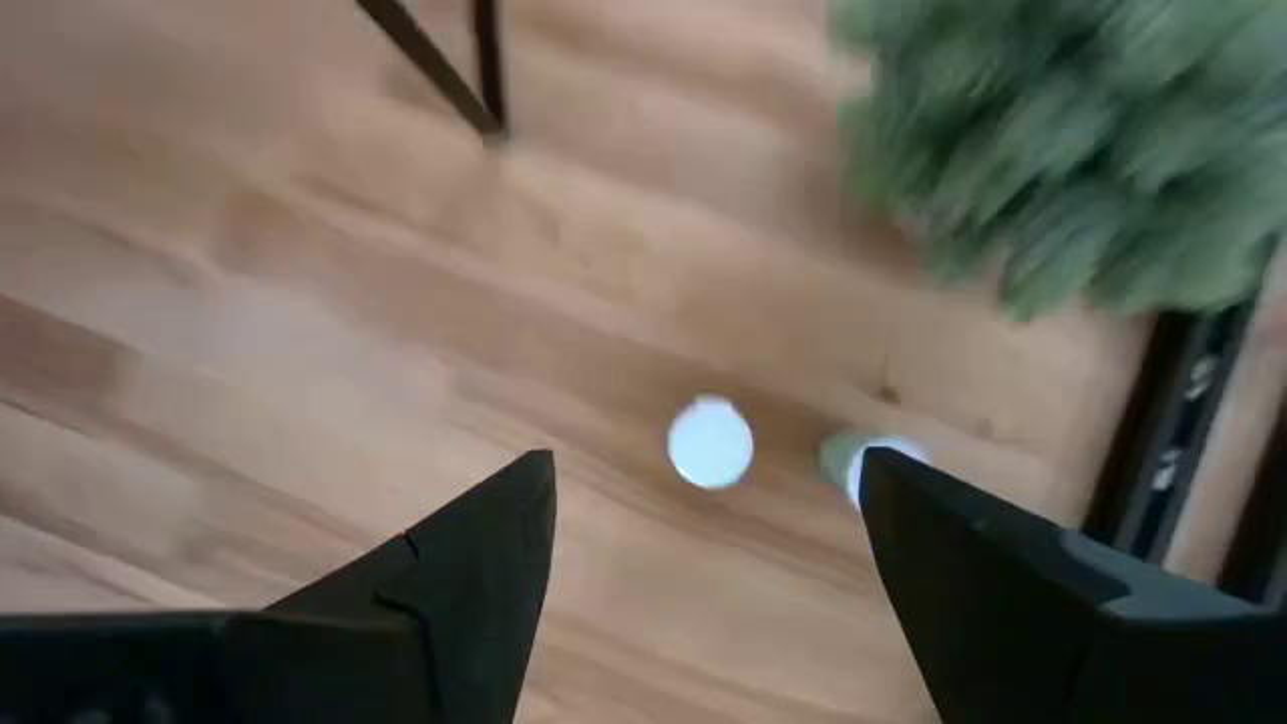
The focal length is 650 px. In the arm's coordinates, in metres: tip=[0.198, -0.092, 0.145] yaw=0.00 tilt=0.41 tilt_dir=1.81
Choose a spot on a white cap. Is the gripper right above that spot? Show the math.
White cap: pixel (708, 443)
Spot straight below the gripper: (721, 433)
Error right in the image ≈ -0.004 m
Error up in the image ≈ -0.004 m
Image right, in the arm's axes = (cos(yaw), sin(yaw)) = (cos(0.00), sin(0.00)) = (1.000, 0.000)
Image up, in the arm's axes = (-sin(yaw), cos(yaw)) = (0.000, 1.000)
Move = error right × image right + error up × image up = -0.004 × (1.000, 0.000) + (-0.004) × (0.000, 1.000) = (-0.004, -0.004) m
Target = tip + move = (0.198, -0.092) + (-0.004, -0.004) = (0.194, -0.096) m
Distance to move = √((-0.004)² + (-0.004)²) = 0.006 m
Lined up (within 0.02 m)? 0.006 < 0.02, so yes
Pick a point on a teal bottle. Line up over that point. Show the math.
Teal bottle: pixel (839, 459)
Spot straight below the gripper: (721, 433)
Error right in the image ≈ 0.047 m
Error up in the image ≈ -0.015 m
Image right, in the arm's axes = (cos(yaw), sin(yaw)) = (cos(0.00), sin(0.00)) = (1.000, 0.000)
Image up, in the arm's axes = (-sin(yaw), cos(yaw)) = (0.000, 1.000)
Move = error right × image right + error up × image up = 0.047 × (1.000, 0.000) + (-0.015) × (0.000, 1.000) = (0.047, -0.015) m
Target = tip + move = (0.198, -0.092) + (0.047, -0.015) = (0.245, -0.107) m
Distance to move = √(0.047² + (-0.015)²) = 0.049 m
Already lined up (within 0.02 m)? 0.049 ≥ 0.02, so no
